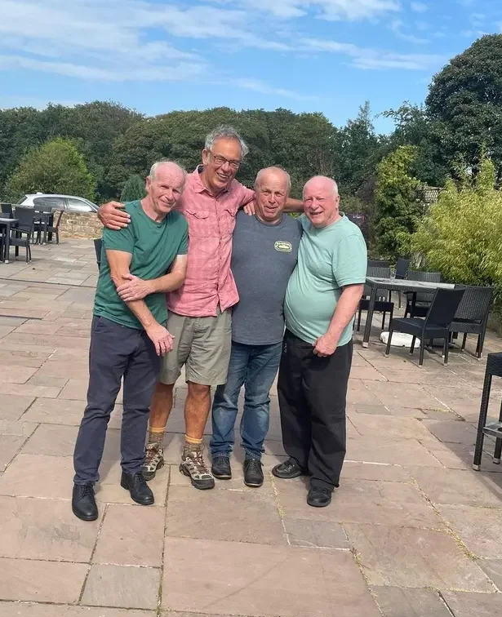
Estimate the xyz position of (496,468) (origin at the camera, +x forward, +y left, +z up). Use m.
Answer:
(3.99, -1.39, -0.90)

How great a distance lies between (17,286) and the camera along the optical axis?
30.7 feet

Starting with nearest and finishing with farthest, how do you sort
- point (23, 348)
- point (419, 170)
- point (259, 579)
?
point (259, 579) < point (23, 348) < point (419, 170)

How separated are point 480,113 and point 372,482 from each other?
974 inches

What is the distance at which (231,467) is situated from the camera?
11.9 ft

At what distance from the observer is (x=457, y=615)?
7.92 ft

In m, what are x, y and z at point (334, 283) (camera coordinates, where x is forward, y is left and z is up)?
(3.22, -0.38, 0.11)

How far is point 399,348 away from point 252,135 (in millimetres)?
41609

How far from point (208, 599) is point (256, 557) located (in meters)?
0.37

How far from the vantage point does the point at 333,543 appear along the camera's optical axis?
113 inches

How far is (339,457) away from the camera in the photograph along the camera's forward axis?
3343 mm

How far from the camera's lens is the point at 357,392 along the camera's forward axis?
17.8 ft

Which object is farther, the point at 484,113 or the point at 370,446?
the point at 484,113

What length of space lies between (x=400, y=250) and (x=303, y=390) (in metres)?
11.8

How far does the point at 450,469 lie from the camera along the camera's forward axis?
12.8 ft

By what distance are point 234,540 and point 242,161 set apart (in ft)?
5.49

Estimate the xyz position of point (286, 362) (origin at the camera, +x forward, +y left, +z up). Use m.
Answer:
(3.45, -0.18, -0.27)

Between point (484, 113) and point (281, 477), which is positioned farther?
point (484, 113)

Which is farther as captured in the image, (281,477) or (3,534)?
(281,477)

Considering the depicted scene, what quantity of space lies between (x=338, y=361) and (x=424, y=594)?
1.10 metres

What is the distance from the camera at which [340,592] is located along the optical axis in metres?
2.51

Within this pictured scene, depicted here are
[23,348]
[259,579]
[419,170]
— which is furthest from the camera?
[419,170]

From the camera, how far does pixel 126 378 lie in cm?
307
